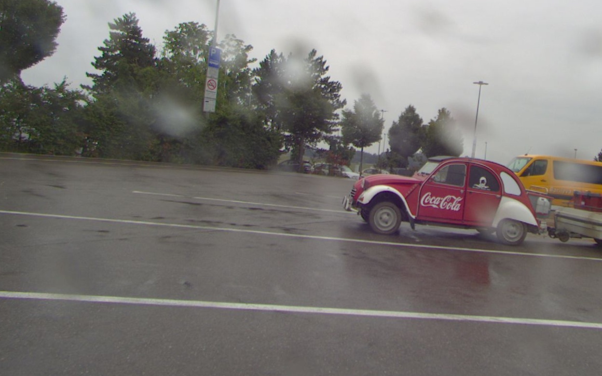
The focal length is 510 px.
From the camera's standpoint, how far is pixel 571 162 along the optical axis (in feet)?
65.6

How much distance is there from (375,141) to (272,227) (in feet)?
81.9

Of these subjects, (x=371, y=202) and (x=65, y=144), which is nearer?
(x=371, y=202)

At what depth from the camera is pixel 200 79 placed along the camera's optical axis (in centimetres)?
4577

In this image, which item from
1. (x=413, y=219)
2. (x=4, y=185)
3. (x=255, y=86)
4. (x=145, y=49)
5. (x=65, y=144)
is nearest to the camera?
(x=413, y=219)

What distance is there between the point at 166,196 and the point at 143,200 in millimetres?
976

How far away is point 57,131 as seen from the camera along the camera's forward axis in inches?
744

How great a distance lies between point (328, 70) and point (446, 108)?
15.3m

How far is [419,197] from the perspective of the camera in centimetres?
908

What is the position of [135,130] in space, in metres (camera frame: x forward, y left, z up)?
(20.98, 6.27, 2.18)

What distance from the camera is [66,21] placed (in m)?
18.4

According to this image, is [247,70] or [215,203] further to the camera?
[247,70]

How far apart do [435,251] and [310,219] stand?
7.98 feet

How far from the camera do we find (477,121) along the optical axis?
154 feet

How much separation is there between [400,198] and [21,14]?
13.9 m

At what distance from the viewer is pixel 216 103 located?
79.6ft

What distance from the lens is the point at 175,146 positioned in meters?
22.2

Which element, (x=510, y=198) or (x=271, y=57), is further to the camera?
(x=271, y=57)

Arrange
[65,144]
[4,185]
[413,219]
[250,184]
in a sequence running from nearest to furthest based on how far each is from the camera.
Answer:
[413,219], [4,185], [250,184], [65,144]

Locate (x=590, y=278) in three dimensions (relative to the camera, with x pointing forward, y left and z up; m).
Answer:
(6.84, -4.11, -1.26)

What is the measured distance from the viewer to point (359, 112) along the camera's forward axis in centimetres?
3241

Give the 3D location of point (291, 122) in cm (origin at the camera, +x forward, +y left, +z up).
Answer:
(2799, 43, 345)

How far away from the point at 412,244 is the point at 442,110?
36197mm
